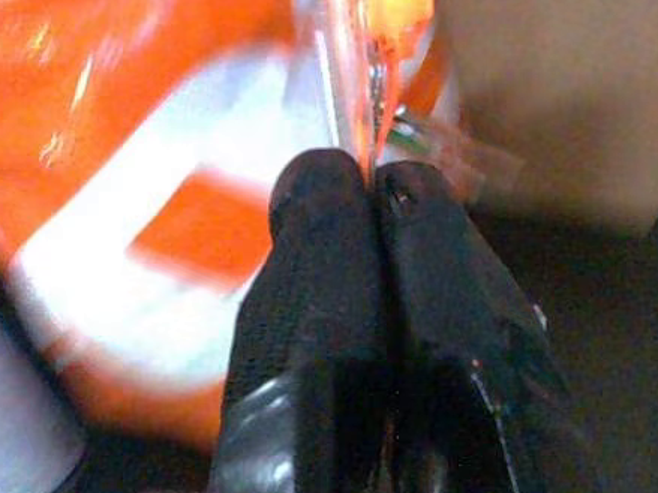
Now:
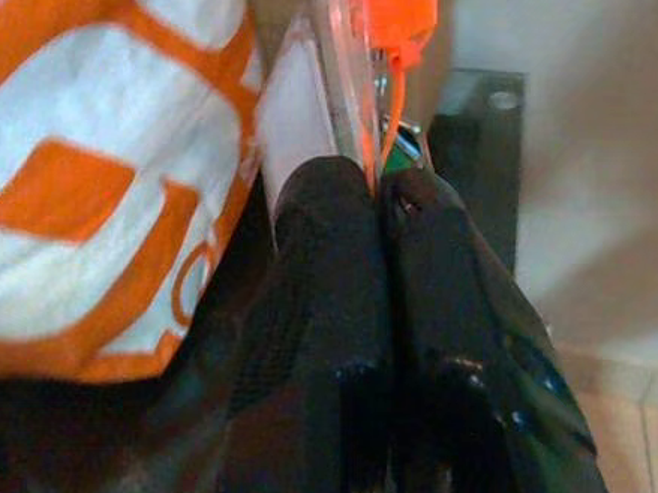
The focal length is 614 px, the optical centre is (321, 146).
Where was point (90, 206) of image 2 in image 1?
[245, 246]
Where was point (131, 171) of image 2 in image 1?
hidden
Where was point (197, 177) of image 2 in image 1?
hidden
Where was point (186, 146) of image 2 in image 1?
hidden
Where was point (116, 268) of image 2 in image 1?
hidden
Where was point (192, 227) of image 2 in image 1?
hidden
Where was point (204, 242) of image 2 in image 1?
hidden
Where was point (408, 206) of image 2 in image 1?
on the gripper
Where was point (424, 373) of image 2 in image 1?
on the gripper
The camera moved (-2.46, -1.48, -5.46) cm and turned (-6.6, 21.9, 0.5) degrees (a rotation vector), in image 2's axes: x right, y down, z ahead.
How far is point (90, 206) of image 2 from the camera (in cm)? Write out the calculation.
In image 1: (245, 246)
Lens distortion: small
With the camera's turn undone = (245, 246) rotated by (6.6, -21.9, -0.5) degrees = (-15, 184)
Parallax in x = -15 − 90 = -105 px
Pixels from centre = -15 − 321 = -336 px
Depth = (focal length × move right − pixels from centre × move ahead) ÷ parallax = (614 × (-2.46) − (-336) × (-5.46)) ÷ (-105) = (-1510.44 − 1834.56) ÷ (-105) = -3345 ÷ (-105) = 31.9 cm
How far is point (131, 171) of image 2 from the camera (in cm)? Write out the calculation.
In image 1: hidden, so can't triangulate
Depth ≈ 33.9 cm
